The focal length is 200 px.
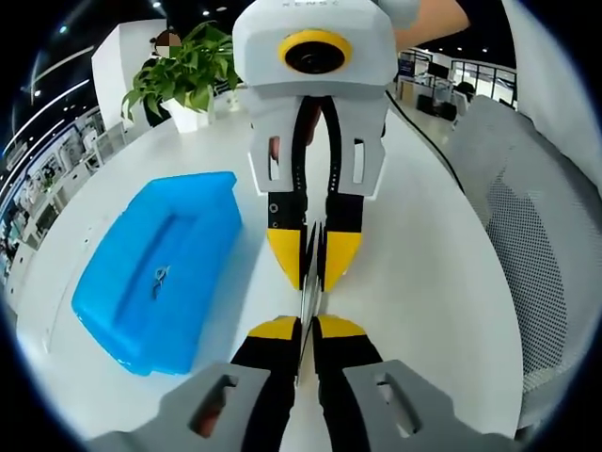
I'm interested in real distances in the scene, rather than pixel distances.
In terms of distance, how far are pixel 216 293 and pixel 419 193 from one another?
240 mm

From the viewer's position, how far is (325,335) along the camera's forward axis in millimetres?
80

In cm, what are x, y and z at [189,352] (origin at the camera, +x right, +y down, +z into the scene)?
(-7.7, 8.4, 9.6)

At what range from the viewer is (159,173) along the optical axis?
0.30 m

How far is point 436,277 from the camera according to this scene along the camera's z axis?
0.14m

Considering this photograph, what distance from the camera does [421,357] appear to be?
93mm

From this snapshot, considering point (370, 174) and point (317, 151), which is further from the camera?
point (317, 151)

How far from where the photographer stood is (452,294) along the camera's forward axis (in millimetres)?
121

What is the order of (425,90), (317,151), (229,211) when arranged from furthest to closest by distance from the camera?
(425,90)
(317,151)
(229,211)

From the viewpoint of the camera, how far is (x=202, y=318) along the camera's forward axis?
0.12 metres

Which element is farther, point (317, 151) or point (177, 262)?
point (317, 151)

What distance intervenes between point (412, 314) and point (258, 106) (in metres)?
0.17

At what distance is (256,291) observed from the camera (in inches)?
5.46

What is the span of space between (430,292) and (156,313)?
0.18 meters

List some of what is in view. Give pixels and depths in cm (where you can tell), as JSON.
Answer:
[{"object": "tweezers", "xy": [309, 282], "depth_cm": 14.2}, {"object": "mesh chair", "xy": [546, 263]}]

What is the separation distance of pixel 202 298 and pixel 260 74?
0.14 m

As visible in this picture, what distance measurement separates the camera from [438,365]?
86mm

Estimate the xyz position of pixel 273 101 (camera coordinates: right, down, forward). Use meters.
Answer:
(-0.018, -0.072, 0.097)
